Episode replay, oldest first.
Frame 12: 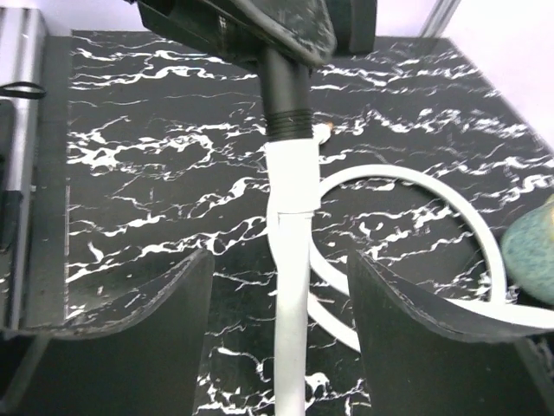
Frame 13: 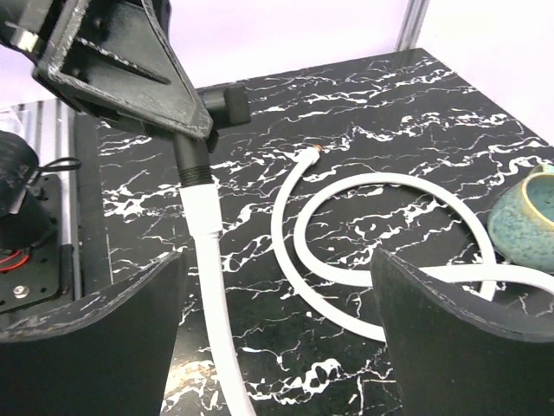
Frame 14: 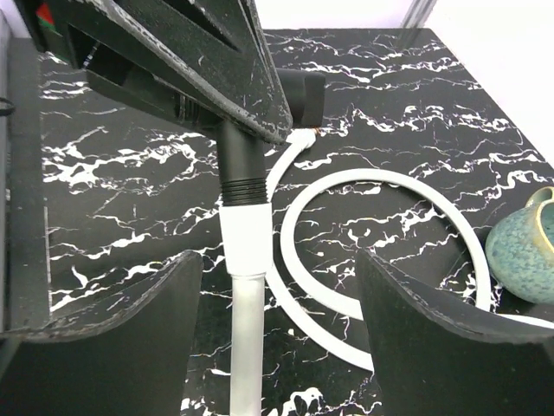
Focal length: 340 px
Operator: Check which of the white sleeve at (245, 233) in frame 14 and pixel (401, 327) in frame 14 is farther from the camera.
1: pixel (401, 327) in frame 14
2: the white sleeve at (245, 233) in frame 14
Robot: 2: the white sleeve at (245, 233) in frame 14
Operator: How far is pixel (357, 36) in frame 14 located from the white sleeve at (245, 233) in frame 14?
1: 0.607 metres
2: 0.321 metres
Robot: 1: 0.607 metres
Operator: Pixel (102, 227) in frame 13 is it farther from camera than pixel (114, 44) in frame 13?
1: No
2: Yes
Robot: 2: Yes
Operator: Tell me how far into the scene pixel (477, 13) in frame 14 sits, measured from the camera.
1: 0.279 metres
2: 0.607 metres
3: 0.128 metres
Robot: 2: 0.607 metres
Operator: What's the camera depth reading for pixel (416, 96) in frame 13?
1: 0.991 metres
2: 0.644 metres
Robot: 2: 0.644 metres
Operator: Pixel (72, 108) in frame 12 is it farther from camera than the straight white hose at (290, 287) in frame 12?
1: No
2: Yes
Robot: 2: Yes
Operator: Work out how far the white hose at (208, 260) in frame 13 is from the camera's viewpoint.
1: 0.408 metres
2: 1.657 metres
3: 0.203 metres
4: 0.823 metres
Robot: 3: 0.203 metres
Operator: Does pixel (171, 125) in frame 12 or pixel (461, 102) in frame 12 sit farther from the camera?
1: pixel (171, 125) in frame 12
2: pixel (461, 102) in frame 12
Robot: 2: pixel (461, 102) in frame 12
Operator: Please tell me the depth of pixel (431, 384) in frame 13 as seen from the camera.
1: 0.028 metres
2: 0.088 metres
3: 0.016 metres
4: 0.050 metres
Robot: 2: 0.088 metres
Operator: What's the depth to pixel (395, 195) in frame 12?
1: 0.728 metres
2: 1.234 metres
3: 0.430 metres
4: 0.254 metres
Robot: 3: 0.430 metres
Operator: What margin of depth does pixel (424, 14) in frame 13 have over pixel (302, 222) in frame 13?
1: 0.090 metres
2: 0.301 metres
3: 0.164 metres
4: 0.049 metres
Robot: 2: 0.301 metres
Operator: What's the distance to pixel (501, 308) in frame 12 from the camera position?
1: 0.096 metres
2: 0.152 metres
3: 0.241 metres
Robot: 3: 0.241 metres
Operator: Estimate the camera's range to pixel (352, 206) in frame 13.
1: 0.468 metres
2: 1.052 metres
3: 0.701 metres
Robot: 1: 0.468 metres
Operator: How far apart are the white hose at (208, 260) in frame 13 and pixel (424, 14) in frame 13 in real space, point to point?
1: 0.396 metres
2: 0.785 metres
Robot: 2: 0.785 metres
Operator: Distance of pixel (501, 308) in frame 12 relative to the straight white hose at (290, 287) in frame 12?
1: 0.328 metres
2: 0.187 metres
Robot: 2: 0.187 metres
